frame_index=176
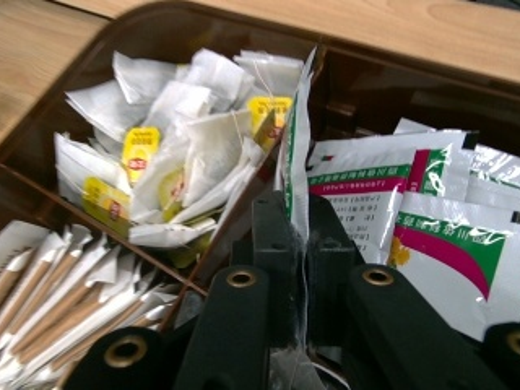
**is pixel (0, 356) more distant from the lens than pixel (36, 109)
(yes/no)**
no

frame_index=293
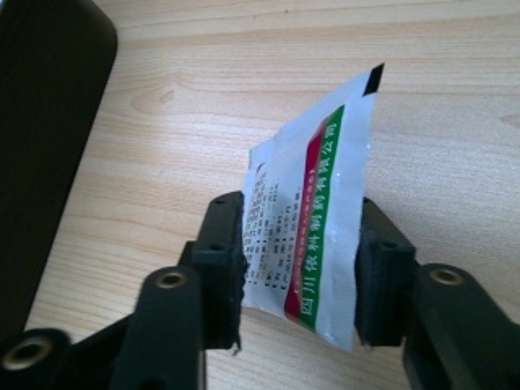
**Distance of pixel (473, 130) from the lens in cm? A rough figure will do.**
14 cm

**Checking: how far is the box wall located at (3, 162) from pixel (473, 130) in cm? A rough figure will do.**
20 cm

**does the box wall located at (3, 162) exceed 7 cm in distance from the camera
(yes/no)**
yes

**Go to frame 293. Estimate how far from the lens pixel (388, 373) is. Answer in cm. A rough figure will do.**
12 cm

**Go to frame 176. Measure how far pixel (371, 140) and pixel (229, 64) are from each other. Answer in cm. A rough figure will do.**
8 cm

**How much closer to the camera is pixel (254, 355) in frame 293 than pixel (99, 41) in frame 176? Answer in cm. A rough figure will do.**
6 cm

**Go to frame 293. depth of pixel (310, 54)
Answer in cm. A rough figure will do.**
17 cm

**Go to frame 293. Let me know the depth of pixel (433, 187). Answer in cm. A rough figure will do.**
13 cm

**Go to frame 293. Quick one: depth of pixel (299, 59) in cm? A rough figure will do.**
17 cm

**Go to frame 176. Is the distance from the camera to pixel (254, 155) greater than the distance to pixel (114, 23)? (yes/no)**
no

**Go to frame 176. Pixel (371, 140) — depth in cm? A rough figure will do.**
17 cm

